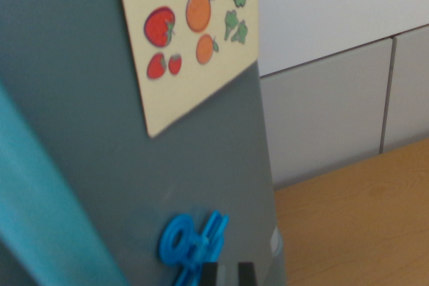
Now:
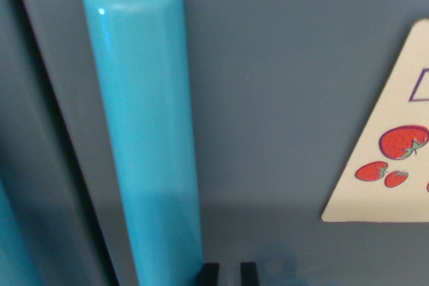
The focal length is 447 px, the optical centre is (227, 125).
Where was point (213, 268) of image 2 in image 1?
on the gripper
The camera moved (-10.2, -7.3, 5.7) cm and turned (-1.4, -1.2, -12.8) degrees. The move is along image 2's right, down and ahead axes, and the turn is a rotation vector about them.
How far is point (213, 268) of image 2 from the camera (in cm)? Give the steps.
In image 1: it moves with the camera, so can't triangulate
Depth ≈ 14.1 cm
